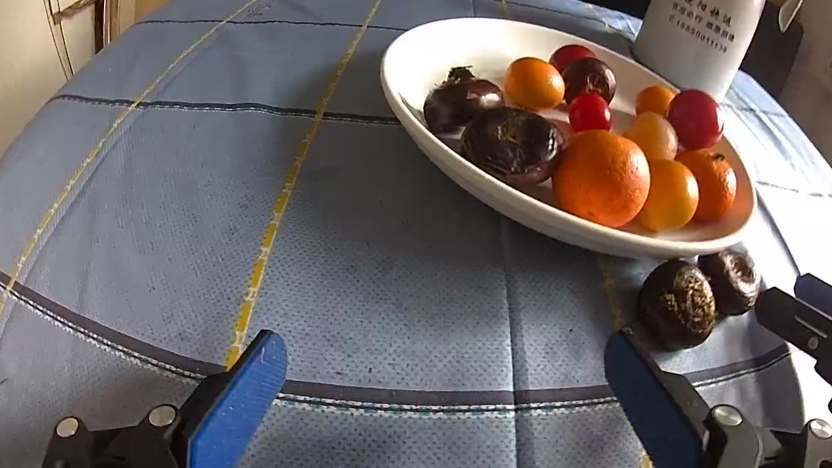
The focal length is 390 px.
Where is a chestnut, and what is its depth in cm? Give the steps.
Position in the image: (511, 144)
Opposite edges: (469, 122), (553, 164)
Apparent size = √((553 − 469)² + (164 − 122)²) = 94 px
Real size ≈ 3.9 cm
Depth = focal length × real size ÷ apparent size = 390 × 3.9 ÷ 94 = 16.2 cm
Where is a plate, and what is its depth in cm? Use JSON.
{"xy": [419, 58], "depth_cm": 24.4}
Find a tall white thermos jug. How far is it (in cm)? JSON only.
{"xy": [702, 18], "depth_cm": 32.0}
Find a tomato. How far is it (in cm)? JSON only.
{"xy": [589, 112], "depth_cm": 22.5}
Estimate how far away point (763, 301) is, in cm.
14.9
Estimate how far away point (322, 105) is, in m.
0.237
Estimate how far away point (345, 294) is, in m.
0.152
